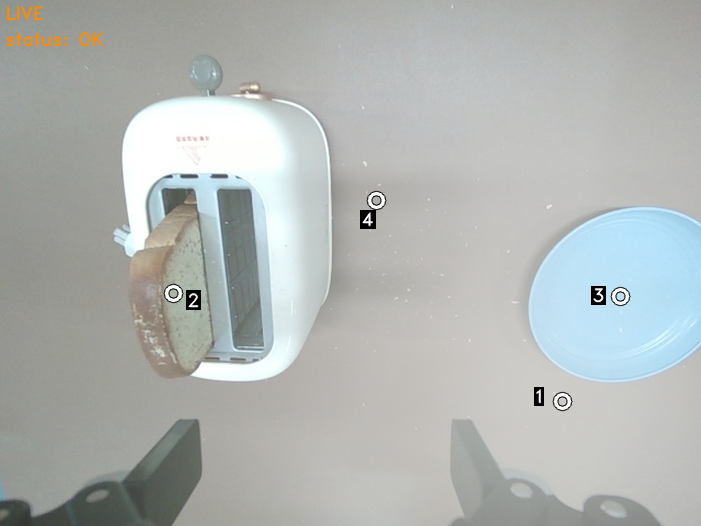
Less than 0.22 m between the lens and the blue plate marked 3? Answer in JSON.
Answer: {"estimate": false}
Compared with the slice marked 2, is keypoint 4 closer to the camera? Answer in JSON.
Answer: {"estimate": false}
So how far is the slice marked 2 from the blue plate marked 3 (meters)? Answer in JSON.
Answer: {"estimate_m": 0.448}
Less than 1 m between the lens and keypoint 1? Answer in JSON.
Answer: {"estimate": true}
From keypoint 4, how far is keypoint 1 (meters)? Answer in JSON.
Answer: {"estimate_m": 0.336}
